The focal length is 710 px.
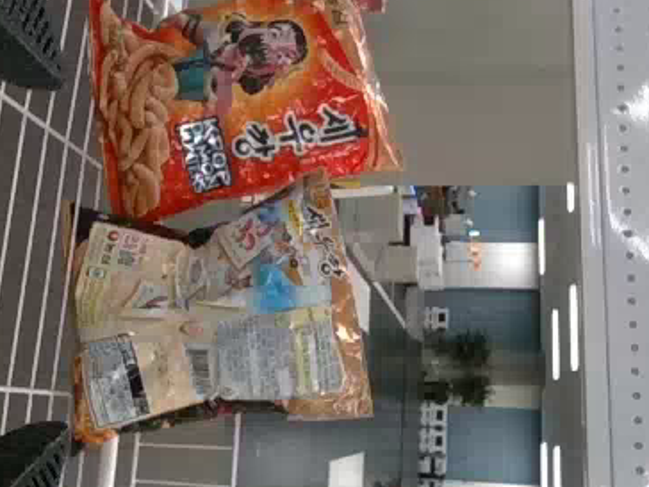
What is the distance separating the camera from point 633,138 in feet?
1.66

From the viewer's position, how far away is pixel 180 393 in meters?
0.47

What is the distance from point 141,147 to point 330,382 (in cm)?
21.3

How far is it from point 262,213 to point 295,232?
3.0 centimetres

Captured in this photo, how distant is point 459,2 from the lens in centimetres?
169.9

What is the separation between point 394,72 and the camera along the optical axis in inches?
66.28

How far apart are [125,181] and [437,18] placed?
135.5 centimetres

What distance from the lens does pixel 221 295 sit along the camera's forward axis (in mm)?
459

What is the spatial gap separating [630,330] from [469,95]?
1.35 m

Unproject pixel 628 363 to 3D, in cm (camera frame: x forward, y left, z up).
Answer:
(46.8, -20.6, -8.1)

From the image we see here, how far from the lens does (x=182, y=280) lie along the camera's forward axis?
482mm

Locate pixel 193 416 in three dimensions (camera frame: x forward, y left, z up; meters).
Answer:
(0.486, 0.090, -0.120)

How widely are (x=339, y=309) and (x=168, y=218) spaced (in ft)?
0.52

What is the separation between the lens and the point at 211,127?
50.9 centimetres

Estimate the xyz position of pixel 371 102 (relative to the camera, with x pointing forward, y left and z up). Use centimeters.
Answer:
(52.5, -3.5, 10.5)

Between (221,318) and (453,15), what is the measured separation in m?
1.42

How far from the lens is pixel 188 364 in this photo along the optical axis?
1.549 ft

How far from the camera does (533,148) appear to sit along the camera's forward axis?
1.99 meters
